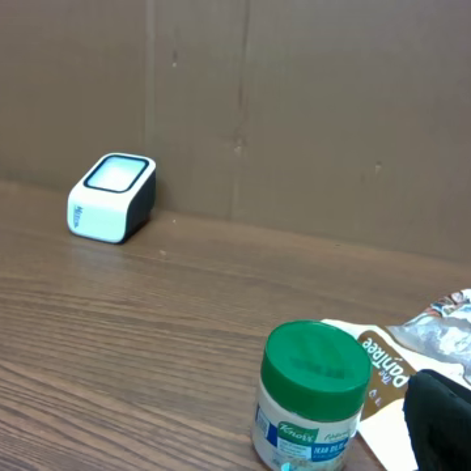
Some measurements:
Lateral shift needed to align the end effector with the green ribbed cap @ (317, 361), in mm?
Right by 67 millimetres
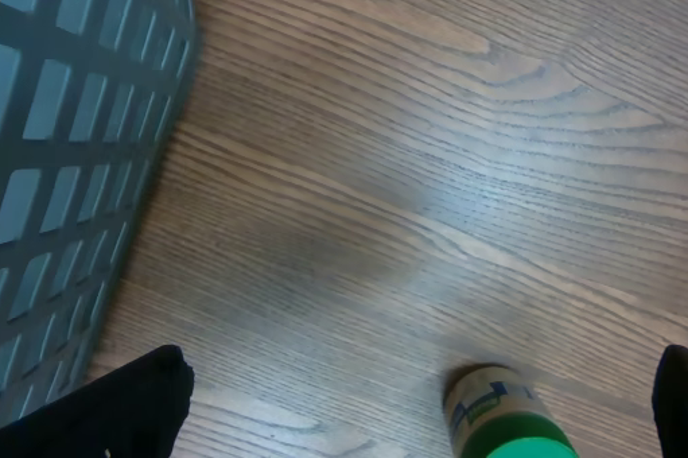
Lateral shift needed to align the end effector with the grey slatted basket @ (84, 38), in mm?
Left by 107 millimetres
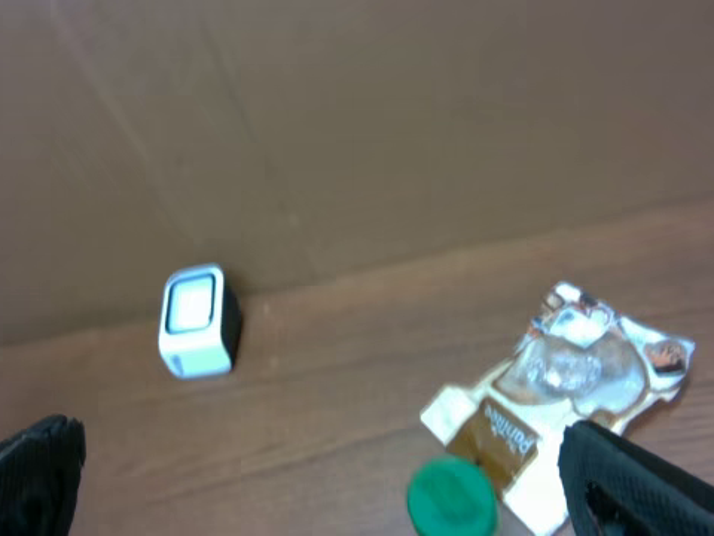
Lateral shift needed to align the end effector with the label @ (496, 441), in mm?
Right by 148 millimetres
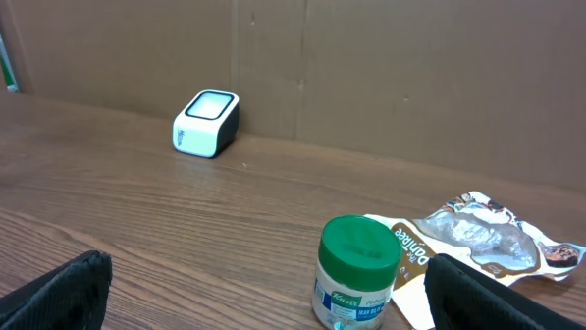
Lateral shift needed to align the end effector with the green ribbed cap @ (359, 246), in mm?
Right by 67 millimetres
